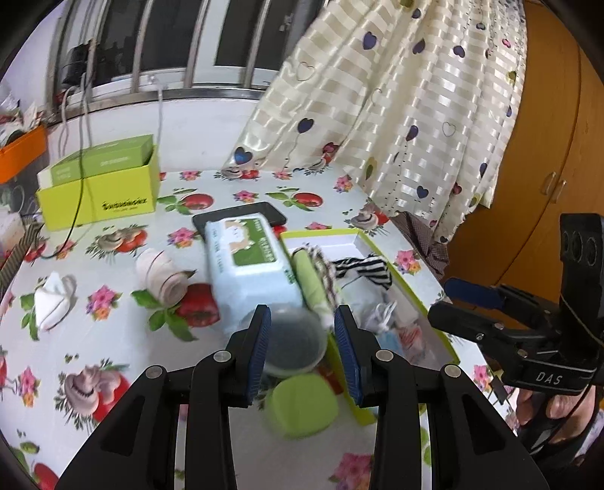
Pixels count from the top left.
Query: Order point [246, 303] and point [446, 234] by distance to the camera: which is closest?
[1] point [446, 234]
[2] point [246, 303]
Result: [2]
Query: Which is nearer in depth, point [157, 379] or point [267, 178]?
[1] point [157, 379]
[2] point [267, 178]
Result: [1]
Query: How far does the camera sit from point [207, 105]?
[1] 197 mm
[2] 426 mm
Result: [2]
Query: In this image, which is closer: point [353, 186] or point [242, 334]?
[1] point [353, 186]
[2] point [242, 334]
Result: [2]
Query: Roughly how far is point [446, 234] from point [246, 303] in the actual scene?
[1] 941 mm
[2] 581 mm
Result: [1]
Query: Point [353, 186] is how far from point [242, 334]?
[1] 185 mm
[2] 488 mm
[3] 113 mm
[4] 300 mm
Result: [2]
